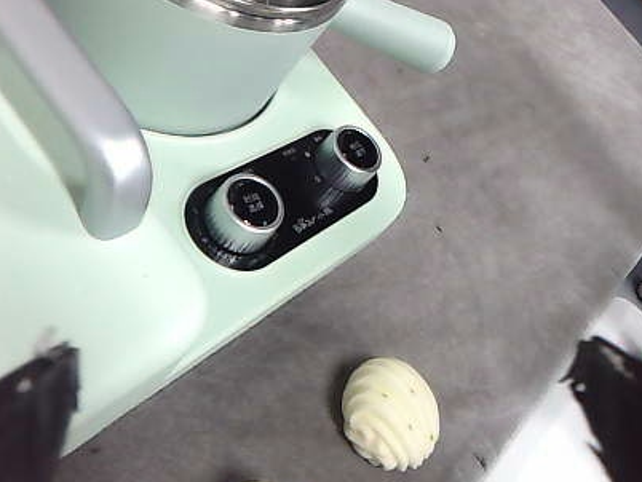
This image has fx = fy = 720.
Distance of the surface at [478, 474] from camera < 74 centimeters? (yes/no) Yes.
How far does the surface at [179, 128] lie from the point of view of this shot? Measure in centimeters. Approximately 35.7 centimeters.
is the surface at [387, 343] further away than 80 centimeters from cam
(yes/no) No.
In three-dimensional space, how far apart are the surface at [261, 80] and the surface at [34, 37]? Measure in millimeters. Approximately 119 millimeters.
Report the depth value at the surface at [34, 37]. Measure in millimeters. Approximately 255 millimeters.
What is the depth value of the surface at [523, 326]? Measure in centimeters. Approximately 50.5 centimeters.
